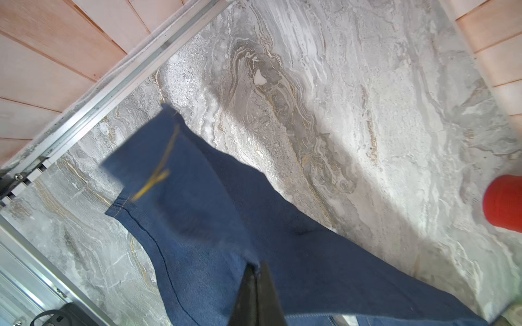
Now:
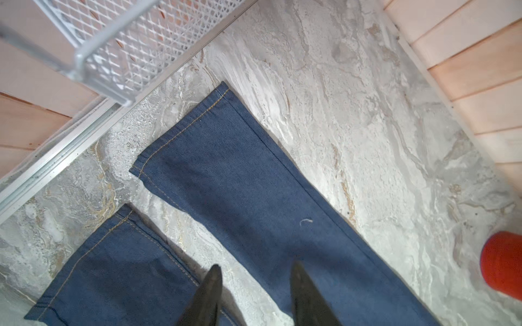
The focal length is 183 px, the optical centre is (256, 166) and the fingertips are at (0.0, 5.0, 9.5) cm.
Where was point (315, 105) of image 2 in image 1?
[348, 48]
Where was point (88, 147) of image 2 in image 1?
[150, 75]
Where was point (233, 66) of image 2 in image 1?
[277, 5]
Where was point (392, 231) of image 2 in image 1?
[408, 167]
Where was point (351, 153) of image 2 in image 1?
[378, 94]
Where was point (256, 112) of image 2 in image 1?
[296, 51]
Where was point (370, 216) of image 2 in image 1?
[389, 153]
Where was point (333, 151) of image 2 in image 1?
[361, 91]
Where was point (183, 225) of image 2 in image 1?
[230, 149]
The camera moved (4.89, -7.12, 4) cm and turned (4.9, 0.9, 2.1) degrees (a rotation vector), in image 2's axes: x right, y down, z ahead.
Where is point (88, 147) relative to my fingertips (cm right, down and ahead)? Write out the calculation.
In image 1: (150, 75)
Lens distortion: small
With the camera's turn undone = (150, 75) rotated by (-4.9, -0.9, -2.1) degrees = (147, 97)
Parallax in x = 147 - 88 = 59 px
Pixels from centre = 147 - 256 = -109 px
Depth = (focal length * move right - pixels from centre * move ahead) / parallax = (183 * 4.89 - (-109) * 4) / 59 = (894.87 - (-436)) / 59 = 1330.87 / 59 = 22.6 cm
Right of the camera = (x - centre x) * depth / focal length = (88 - 256) * 22.6 / 183 = -20.7 cm
Down from the camera = (y - centre y) * depth / focal length = (147 - 166) * 22.6 / 183 = -2.3 cm
Offset = (right, down, depth) - fingertips = (-20.7, -2.3, 22.6) - (0.0, 5.0, 9.5) = (-20.7, -7.3, 13.1) cm
Between the fingers? no
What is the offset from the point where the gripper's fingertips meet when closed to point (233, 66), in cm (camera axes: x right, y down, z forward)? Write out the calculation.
In image 1: (277, 5)
Lens distortion: small
With the camera's turn undone = (277, 5) rotated by (-4.9, -0.9, -2.1) degrees = (268, 31)
Parallax in x = 268 - 233 = 35 px
Pixels from centre = 268 - 256 = 12 px
Depth = (focal length * move right - pixels from centre * move ahead) / parallax = (183 * 4.89 - 12 * 4) / 35 = (894.87 - 48) / 35 = 846.87 / 35 = 24.2 cm
Right of the camera: about -3.0 cm
Down from the camera: about -12.5 cm
Offset = (right, down, depth) - fingertips = (-3.0, -12.5, 24.2) - (0.0, 5.0, 9.5) = (-3.0, -17.5, 14.7) cm
Between the fingers? no
